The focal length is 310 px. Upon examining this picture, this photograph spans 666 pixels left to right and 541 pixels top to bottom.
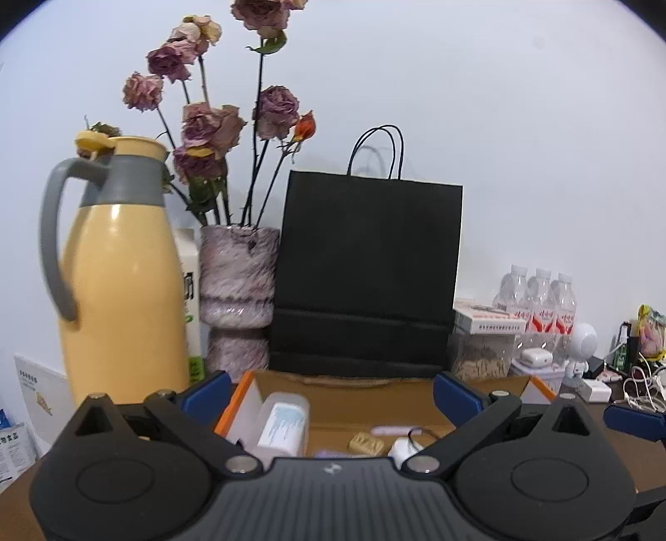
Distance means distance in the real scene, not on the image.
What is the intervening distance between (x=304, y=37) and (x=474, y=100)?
0.356 m

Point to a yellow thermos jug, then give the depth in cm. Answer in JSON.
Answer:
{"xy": [121, 271], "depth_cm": 20.3}

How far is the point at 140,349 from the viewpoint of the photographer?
0.221m

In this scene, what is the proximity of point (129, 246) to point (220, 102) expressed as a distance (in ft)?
1.404

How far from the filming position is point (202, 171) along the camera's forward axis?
33.6 cm

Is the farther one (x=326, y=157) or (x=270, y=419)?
(x=326, y=157)

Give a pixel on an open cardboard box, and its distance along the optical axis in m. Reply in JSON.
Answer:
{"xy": [354, 399], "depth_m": 0.312}

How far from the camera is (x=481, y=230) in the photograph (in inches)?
20.07

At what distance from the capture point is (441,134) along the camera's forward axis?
1.574 feet

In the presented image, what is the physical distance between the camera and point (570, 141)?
46.0 cm

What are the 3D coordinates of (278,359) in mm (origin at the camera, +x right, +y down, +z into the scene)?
(-81, 86, 445)

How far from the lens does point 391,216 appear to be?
41.1 centimetres

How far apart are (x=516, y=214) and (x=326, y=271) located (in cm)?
38.6

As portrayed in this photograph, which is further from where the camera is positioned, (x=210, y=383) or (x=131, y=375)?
(x=131, y=375)

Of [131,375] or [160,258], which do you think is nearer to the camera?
[131,375]

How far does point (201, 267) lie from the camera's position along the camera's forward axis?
420mm

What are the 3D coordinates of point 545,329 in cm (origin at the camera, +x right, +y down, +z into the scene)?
(40.2, 5.4, 48.4)

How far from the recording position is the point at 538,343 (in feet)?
1.598

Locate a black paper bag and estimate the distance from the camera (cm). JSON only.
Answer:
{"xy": [366, 271], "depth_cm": 42.3}

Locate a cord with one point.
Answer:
[410,433]

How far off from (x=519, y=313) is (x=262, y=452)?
0.484 m
